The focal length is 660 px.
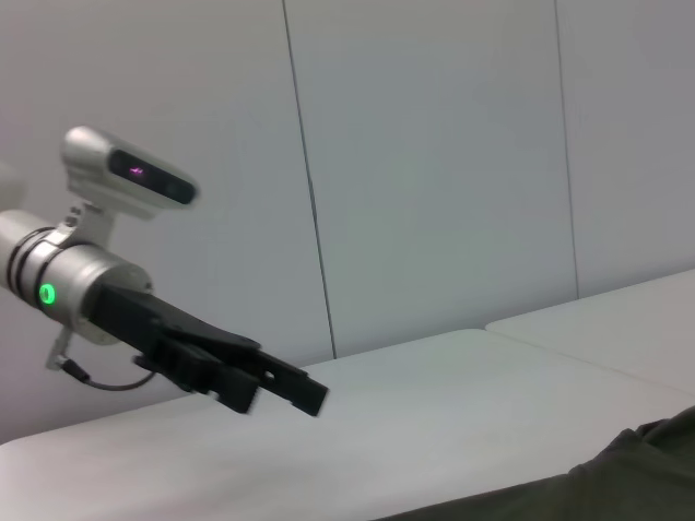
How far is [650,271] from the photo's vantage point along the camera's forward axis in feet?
3.419

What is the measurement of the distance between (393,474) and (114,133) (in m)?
0.503

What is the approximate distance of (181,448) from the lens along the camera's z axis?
2.075 feet

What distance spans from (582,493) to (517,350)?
0.363m

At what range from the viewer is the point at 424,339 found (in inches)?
35.24

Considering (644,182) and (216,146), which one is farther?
(644,182)

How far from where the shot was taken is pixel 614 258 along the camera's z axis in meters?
1.018

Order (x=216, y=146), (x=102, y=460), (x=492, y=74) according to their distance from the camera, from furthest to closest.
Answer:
1. (x=492, y=74)
2. (x=216, y=146)
3. (x=102, y=460)

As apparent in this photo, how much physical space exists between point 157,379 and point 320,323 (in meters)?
0.214

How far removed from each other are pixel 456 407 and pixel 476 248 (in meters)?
0.353

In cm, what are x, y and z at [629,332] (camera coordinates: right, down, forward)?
(33.4, 8.5, 78.5)

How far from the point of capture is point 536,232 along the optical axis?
0.968m

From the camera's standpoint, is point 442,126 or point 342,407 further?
point 442,126

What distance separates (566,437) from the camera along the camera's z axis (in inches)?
21.25

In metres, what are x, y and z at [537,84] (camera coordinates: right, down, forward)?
(0.269, -0.250, 0.945)

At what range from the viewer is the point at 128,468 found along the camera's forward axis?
60.4 centimetres

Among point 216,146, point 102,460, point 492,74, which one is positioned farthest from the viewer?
point 492,74

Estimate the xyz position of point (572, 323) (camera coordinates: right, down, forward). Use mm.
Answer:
(291, 82, 858)

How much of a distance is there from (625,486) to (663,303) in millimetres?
533

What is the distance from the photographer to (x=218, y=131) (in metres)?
0.809

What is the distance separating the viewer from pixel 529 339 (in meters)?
0.820

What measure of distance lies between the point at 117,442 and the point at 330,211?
1.238 ft

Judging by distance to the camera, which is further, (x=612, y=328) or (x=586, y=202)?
(x=586, y=202)
